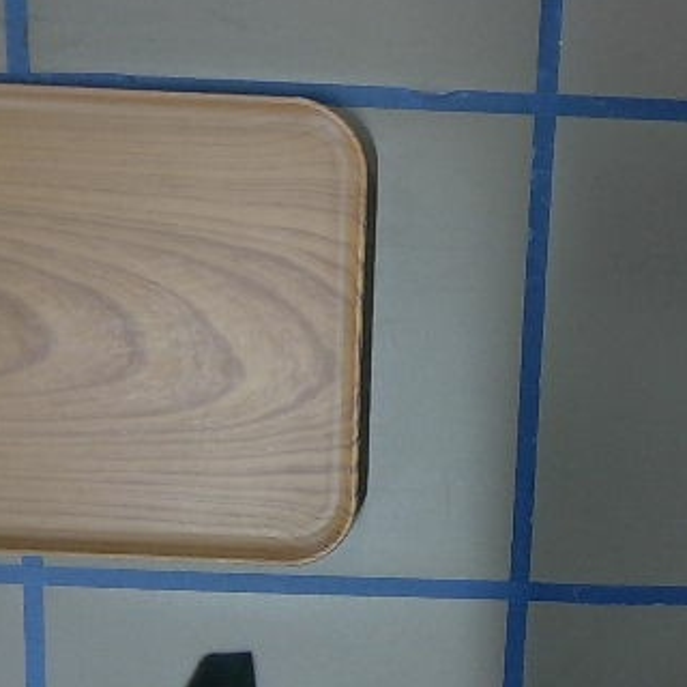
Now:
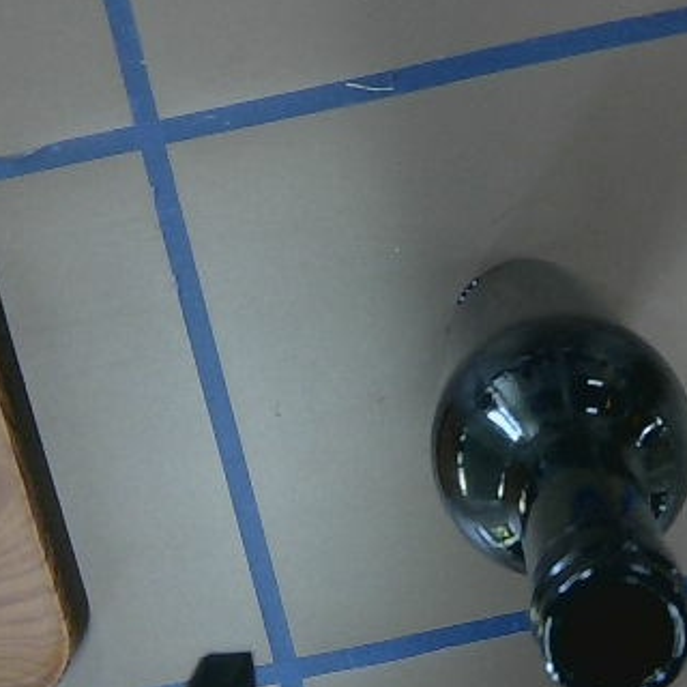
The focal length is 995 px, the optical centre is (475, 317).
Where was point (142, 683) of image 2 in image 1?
[389, 571]
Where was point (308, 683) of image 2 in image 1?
[531, 606]
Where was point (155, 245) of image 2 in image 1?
[521, 198]
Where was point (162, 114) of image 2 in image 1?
[560, 90]
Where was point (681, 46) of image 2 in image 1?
out of view
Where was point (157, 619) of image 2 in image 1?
[420, 517]
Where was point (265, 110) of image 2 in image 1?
[647, 109]
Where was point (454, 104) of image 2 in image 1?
out of view
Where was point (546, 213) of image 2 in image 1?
out of view
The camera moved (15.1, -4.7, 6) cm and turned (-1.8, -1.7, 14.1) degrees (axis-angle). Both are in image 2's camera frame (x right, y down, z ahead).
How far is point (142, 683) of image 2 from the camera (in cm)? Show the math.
In image 1: (389, 571)
Lens distortion: small
With the camera's turn undone = (389, 571) rotated by (1.8, 1.7, -14.1) degrees = (479, 548)
Parallax in x = 479 − 142 = 337 px
Pixels from centre = 479 − 475 = 4 px
Depth = (focal length × move right − pixels from centre × move ahead) / parallax = (995 × 15.1 − 4 × 6) / 337 = (15024.5 − 24) / 337 = 15000.5 / 337 = 44.5 cm
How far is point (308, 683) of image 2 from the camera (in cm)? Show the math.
In image 1: (531, 606)
Lens distortion: small
With the camera's turn undone = (531, 606) rotated by (1.8, 1.7, -14.1) degrees = (624, 548)
Parallax in x = 624 − 308 = 316 px
Pixels from centre = 624 − 475 = 149 px
Depth = (focal length × move right − pixels from centre × move ahead) / parallax = (995 × 15.1 − 149 × 6) / 316 = (15024.5 − 894) / 316 = 14130.5 / 316 = 44.7 cm
